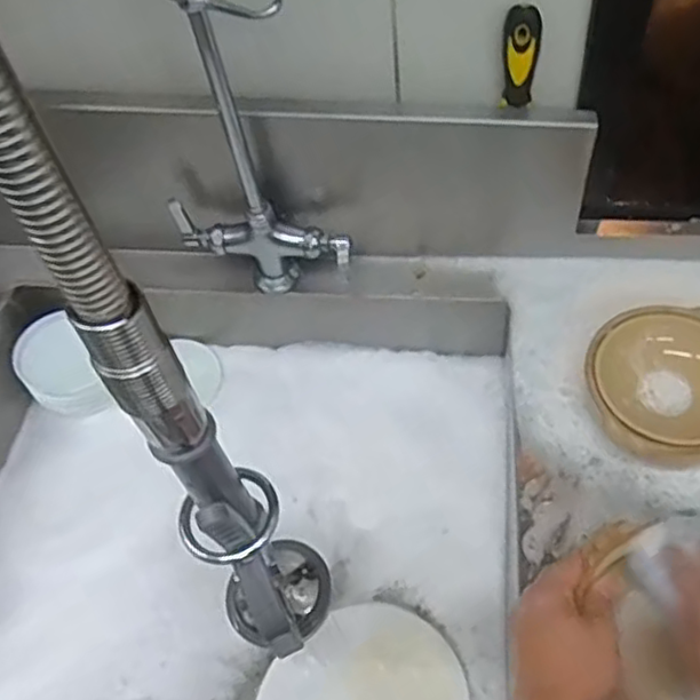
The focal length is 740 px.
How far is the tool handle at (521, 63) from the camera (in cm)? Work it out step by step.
Endpoints: (524, 4), (517, 108)
True size ≈ 9.9 cm
Apparent size = sqrt((524 - 517)^2 + (108 - 4)^2) = 104 px
Depth = focal length * true size / apparent size = 740 * 9.9 / 104 = 70.4 cm
